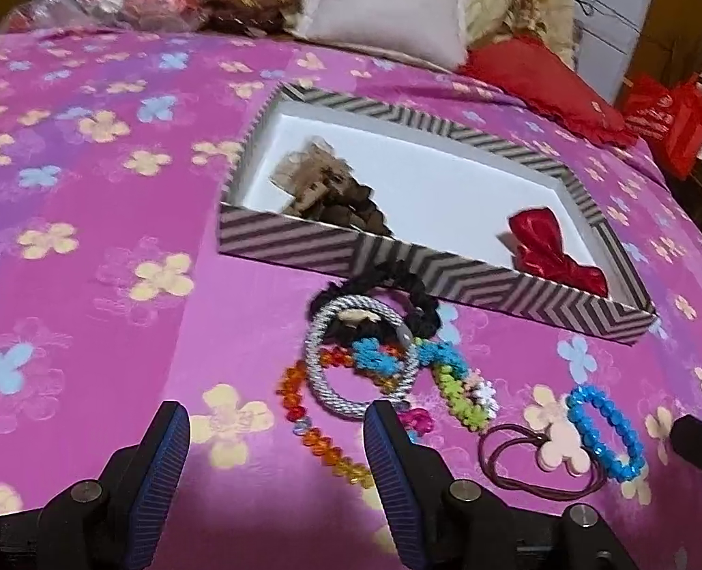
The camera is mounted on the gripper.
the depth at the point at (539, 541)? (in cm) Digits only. 6.7
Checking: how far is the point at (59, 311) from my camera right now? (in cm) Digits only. 18.3
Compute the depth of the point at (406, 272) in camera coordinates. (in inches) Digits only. 9.3
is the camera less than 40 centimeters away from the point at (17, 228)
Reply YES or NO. YES.
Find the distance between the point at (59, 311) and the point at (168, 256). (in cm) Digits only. 7.3
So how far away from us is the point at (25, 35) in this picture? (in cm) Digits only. 50.9
